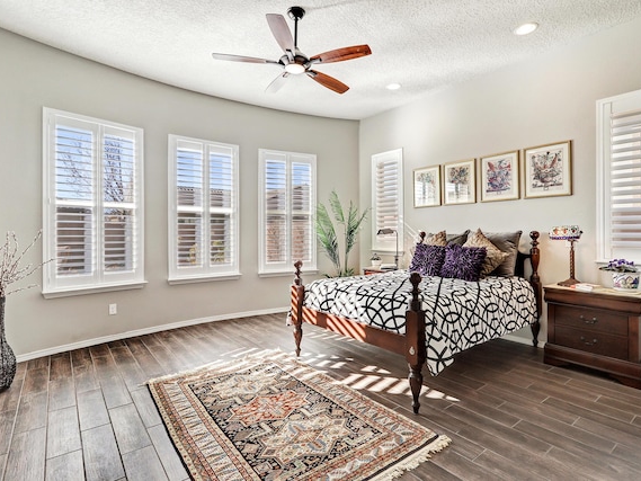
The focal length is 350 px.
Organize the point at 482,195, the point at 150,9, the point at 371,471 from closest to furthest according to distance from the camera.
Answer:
1. the point at 371,471
2. the point at 150,9
3. the point at 482,195

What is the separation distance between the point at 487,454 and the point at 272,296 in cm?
388

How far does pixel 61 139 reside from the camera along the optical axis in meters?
3.71

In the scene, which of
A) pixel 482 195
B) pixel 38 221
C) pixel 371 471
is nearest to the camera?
pixel 371 471

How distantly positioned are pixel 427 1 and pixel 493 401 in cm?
318

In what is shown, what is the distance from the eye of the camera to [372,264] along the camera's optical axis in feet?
17.5

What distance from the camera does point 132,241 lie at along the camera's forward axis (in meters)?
4.27

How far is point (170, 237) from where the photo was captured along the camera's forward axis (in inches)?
179

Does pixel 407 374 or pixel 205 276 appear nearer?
pixel 407 374

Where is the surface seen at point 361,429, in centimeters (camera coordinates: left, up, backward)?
(-26, -119, -217)

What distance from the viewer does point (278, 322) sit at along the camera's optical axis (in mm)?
4842

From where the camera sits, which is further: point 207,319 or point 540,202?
point 207,319

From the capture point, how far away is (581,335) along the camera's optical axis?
9.82 feet

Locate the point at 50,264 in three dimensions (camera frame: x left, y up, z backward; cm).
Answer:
(277, -24, -365)

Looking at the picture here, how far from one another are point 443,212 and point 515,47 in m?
2.03

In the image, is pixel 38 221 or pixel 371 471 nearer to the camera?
pixel 371 471

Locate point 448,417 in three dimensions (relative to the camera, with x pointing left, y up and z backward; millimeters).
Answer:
(-867, -1192, -2320)

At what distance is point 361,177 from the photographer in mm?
6045

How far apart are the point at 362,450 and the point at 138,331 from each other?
11.1ft

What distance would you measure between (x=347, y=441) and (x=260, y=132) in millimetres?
4424

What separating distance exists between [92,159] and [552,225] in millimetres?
5070

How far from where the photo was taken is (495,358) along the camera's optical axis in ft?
11.2

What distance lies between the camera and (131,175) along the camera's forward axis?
425 centimetres
